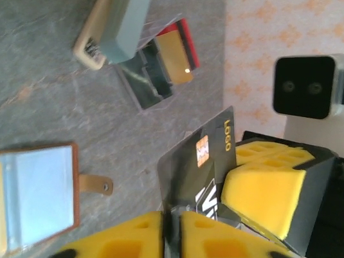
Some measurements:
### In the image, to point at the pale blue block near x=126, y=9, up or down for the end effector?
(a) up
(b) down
a

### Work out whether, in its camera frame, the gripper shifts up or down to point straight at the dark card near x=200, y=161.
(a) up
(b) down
a

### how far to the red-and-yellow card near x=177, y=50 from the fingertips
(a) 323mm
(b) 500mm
a

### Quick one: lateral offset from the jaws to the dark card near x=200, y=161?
right 11mm

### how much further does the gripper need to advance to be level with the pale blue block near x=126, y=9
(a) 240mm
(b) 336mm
a

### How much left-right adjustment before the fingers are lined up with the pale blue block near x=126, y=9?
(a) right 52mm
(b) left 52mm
b

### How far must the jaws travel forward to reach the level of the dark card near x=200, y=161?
13mm

